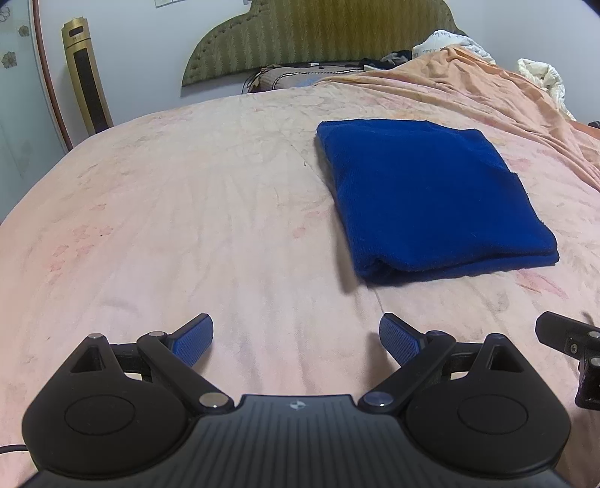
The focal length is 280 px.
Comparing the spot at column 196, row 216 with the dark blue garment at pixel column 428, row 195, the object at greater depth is the spot at column 196, row 216.
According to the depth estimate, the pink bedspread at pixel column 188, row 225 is 25.2 centimetres from the camera.
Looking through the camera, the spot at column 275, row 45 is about 115.5 centimetres away.
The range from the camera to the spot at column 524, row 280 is 17.3 centimetres.
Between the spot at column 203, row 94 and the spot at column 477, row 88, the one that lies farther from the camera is the spot at column 203, row 94.
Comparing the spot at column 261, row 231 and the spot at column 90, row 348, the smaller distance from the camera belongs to the spot at column 90, row 348.
